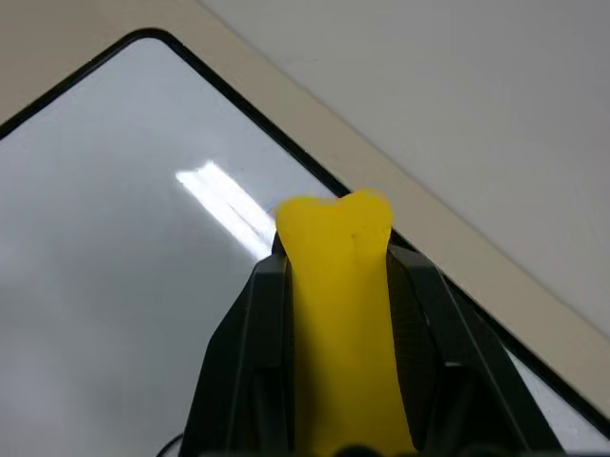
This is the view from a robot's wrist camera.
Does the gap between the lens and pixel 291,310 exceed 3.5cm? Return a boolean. True
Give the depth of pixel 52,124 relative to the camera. 13.9cm, roughly.
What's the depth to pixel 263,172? 13.6cm, roughly.
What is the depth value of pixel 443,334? Around 6.4cm.
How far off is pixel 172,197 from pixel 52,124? Around 5.5cm.
